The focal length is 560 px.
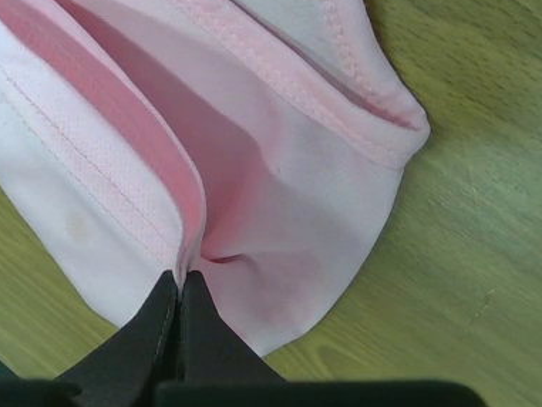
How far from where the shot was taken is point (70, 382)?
0.08m

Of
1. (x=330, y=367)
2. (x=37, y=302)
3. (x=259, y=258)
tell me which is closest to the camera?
(x=259, y=258)

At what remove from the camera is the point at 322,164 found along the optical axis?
0.622ft

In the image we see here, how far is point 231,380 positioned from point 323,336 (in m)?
0.16

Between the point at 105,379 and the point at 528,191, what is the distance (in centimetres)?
14.2

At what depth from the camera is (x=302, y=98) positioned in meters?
0.18

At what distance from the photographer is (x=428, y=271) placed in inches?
7.85

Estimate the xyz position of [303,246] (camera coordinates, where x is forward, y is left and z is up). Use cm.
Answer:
(20.8, -1.1, -1.6)

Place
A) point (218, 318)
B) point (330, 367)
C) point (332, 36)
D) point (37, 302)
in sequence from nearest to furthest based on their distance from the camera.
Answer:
point (218, 318)
point (332, 36)
point (330, 367)
point (37, 302)

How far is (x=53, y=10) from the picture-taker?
0.621ft

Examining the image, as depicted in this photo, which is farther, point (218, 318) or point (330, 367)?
point (330, 367)

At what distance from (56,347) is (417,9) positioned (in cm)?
26.0

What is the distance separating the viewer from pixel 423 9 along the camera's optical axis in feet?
0.53

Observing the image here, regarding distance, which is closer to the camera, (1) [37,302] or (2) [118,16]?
(2) [118,16]

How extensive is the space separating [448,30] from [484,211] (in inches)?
2.24

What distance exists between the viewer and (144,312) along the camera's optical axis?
0.362ft

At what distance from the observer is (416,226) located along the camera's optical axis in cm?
19.3

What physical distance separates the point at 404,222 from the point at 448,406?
164 mm

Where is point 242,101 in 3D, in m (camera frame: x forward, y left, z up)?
(0.192, 0.010, 0.034)

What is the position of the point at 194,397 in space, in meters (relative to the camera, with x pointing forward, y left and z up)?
(0.033, 0.005, -0.012)

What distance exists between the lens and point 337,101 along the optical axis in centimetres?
17.5

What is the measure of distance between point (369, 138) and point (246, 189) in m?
0.05

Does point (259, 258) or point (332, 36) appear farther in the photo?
point (259, 258)
